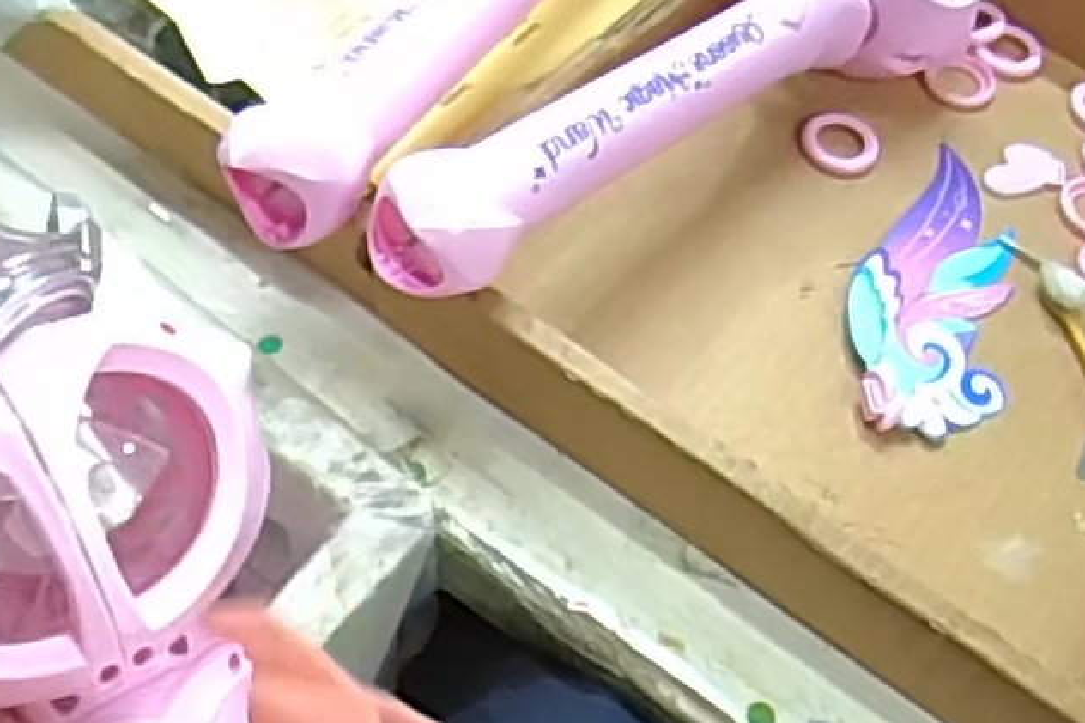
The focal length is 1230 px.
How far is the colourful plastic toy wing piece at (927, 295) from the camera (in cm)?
54.8
